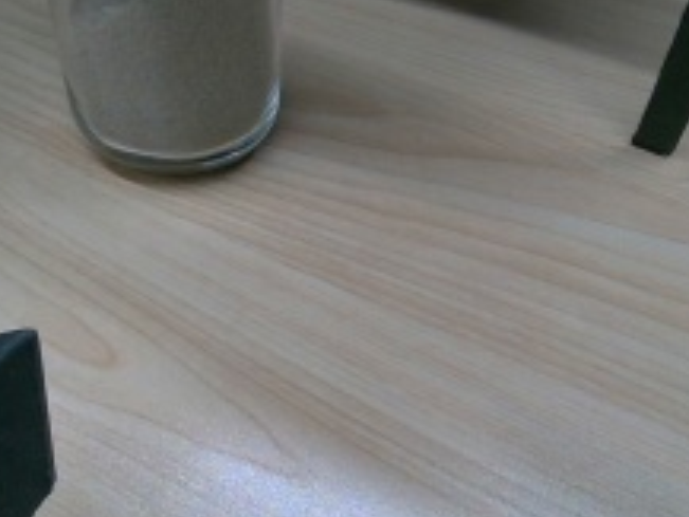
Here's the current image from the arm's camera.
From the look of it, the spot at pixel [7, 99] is 195 mm from the camera.
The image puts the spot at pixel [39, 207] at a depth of 162 mm.
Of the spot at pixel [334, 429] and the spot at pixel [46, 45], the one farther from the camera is the spot at pixel [46, 45].
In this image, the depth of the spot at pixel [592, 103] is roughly 224 mm.
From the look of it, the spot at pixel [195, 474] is 115 mm from the camera.
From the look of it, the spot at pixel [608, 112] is 220 mm from the camera.
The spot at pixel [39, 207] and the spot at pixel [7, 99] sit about 52 mm from each other.
